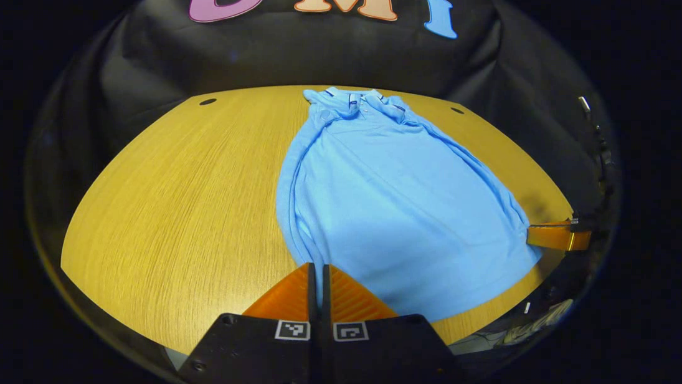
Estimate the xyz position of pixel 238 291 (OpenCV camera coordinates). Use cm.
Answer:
(-7.7, 8.9, 12.2)

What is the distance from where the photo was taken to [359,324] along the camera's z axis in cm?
6.7

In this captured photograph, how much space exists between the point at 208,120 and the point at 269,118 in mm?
145

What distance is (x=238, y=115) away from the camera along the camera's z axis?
0.353 metres

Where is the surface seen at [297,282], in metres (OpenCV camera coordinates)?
(-0.026, 0.065, 0.112)

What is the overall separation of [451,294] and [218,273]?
0.200m

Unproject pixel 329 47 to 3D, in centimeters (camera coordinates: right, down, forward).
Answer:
(-2.3, -51.6, 47.2)

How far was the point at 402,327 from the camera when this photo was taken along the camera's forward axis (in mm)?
63

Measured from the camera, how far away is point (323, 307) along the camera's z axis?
0.287 feet

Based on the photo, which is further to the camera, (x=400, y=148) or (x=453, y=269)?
(x=400, y=148)

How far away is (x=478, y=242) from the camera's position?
0.175 m

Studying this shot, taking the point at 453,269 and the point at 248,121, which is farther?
the point at 248,121

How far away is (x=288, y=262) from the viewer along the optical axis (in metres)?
0.151

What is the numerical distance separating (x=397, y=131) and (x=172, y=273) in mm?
394

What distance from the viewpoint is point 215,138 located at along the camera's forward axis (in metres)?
0.276

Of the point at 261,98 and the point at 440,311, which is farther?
the point at 261,98

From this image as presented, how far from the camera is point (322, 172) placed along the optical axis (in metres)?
0.235

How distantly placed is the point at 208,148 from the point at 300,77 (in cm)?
46.4

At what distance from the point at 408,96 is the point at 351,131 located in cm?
43.3

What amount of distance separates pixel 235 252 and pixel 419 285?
0.524 feet

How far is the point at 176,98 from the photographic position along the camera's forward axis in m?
0.448

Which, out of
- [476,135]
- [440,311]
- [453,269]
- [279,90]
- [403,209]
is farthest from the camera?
[279,90]

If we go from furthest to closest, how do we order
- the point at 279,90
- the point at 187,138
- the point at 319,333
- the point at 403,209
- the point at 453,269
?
the point at 279,90 → the point at 187,138 → the point at 403,209 → the point at 453,269 → the point at 319,333
